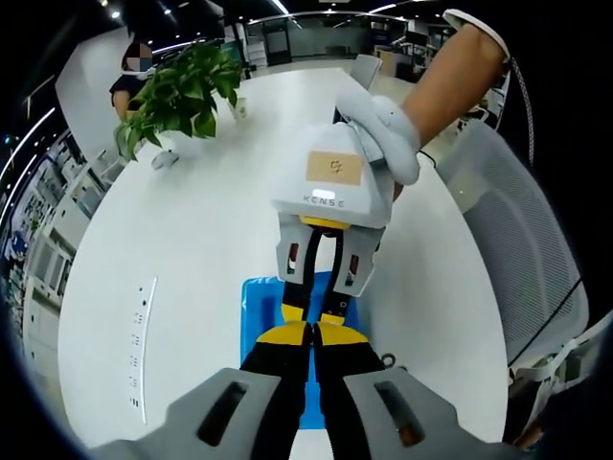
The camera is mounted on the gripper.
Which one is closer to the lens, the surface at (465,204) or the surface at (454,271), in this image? surface at (454,271)
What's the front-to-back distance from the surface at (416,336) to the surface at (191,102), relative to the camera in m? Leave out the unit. 0.146
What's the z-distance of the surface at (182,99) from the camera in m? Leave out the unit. 0.322
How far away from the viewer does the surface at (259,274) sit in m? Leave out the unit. 0.277
